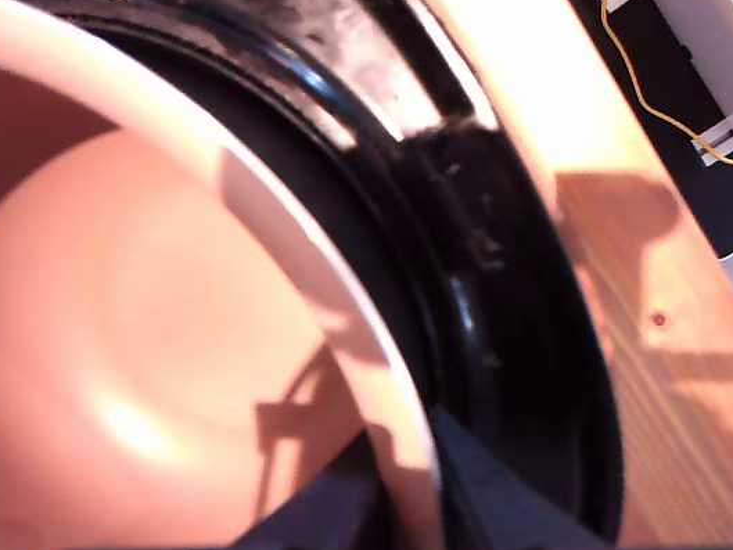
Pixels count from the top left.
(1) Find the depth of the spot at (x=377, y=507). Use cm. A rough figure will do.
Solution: Approx. 10 cm
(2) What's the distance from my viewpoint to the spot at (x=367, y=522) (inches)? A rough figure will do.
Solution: Approx. 4 in
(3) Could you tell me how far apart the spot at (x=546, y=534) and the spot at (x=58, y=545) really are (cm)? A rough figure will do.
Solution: Approx. 13 cm
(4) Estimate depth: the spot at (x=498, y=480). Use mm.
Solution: Approx. 96 mm
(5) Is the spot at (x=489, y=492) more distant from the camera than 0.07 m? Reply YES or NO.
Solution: YES
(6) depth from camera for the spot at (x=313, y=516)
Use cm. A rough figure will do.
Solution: Approx. 9 cm
